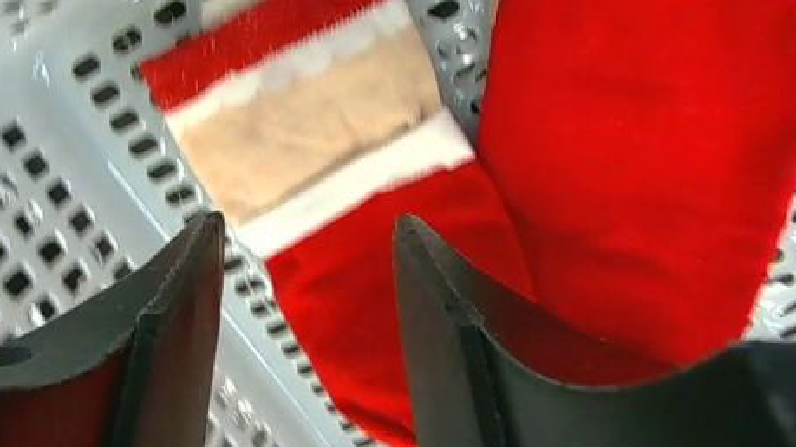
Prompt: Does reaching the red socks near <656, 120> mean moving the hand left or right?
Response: The answer is right.

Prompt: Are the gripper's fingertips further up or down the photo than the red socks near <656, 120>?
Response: The gripper's fingertips are further down in the photo.

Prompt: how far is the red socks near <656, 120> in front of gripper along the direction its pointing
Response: 0.029 metres or so.

